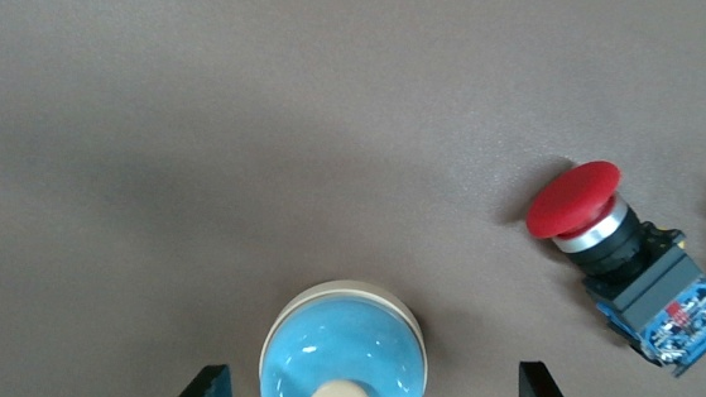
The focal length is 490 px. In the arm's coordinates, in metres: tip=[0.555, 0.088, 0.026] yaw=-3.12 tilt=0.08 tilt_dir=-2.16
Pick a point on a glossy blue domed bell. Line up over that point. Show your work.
Glossy blue domed bell: at (344, 388)
Where the gripper would land: (374, 372)
Offset right in the picture: about -0.010 m
Offset up in the picture: about -0.003 m
Picture right, in the arm's axes = (cos(yaw), sin(yaw)) = (cos(-3.12), sin(-3.12)) = (-1.000, -0.022)
Picture up, in the arm's axes = (-sin(yaw), cos(yaw)) = (0.022, -1.000)
Move = offset right * picture right + offset up * picture up = -0.010 * (-1.000, -0.022) + (-0.003) * (0.022, -1.000) = (0.010, 0.003) m
Target = tip + move = (0.555, 0.088) + (0.010, 0.003) = (0.565, 0.091) m
Length of the move = sqrt(0.010^2 + 0.003^2) = 0.010 m
Lined up to begin with (within 0.02 m)? 0.010 < 0.02, so yes
